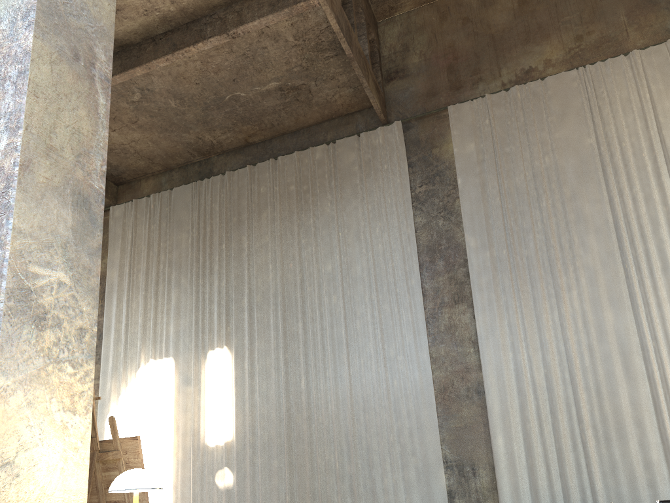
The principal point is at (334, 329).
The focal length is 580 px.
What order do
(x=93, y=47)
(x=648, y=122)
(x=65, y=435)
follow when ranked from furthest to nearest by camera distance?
1. (x=648, y=122)
2. (x=93, y=47)
3. (x=65, y=435)

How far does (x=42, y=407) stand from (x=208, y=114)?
11010 mm

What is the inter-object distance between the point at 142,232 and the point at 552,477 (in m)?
10.6

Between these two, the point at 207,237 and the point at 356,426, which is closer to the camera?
the point at 356,426

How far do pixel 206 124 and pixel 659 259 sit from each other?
31.3ft

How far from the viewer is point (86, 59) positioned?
3.56 meters

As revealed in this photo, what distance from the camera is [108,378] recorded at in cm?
1325

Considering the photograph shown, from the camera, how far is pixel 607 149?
34.0 feet

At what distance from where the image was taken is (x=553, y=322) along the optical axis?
32.7 ft

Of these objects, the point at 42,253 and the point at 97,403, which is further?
the point at 97,403

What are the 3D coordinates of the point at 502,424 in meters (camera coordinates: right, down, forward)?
(2.86, 1.62, 9.83)

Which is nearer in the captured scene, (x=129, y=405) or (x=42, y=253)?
(x=42, y=253)

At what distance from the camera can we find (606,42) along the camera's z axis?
11020 mm

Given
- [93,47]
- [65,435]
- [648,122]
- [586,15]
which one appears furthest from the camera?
[586,15]

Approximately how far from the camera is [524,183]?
10.7 m

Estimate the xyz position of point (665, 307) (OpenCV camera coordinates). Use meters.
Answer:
(5.35, -0.35, 9.32)

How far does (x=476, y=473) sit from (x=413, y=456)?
3.64 feet

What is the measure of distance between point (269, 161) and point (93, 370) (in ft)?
35.3

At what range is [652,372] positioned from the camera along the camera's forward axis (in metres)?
9.12

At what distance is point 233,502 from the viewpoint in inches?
448

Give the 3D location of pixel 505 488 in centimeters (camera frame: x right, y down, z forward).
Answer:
(283, 265, 954)

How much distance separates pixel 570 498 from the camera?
908 centimetres

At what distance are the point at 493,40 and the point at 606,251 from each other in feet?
17.3
